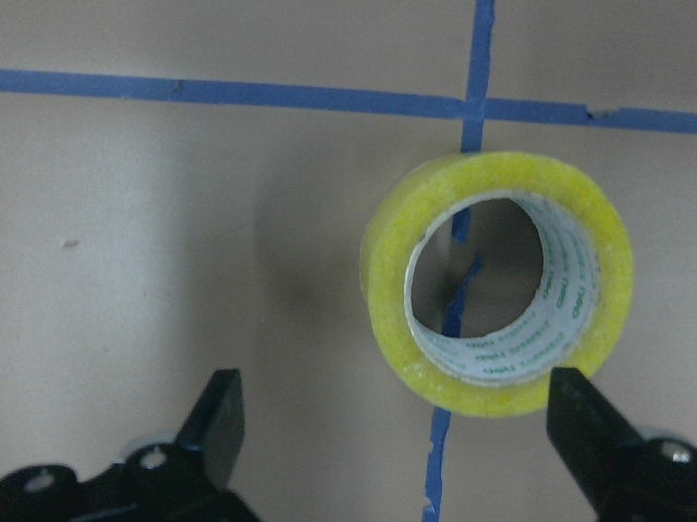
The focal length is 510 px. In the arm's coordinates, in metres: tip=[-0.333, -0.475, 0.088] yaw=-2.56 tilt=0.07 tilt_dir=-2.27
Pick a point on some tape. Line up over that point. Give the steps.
Tape: at (494, 374)
Going straight down, the gripper lands at: (381, 338)
Gap right in the picture ≈ 0.051 m
Gap up in the picture ≈ -0.025 m
Picture right, in the arm's axes = (cos(yaw), sin(yaw)) = (cos(-2.56), sin(-2.56)) = (-0.836, -0.549)
Picture up, in the arm's axes = (-sin(yaw), cos(yaw)) = (0.549, -0.836)
Move = gap right * picture right + gap up * picture up = 0.051 * (-0.836, -0.549) + (-0.025) * (0.549, -0.836) = (-0.056, -0.007) m
Goal = tip + move = (-0.333, -0.475) + (-0.056, -0.007) = (-0.389, -0.482) m
Length of the move = sqrt((-0.056)^2 + (-0.007)^2) = 0.056 m
Lined up to begin with (within 0.02 m)? 0.056 >= 0.02, so no
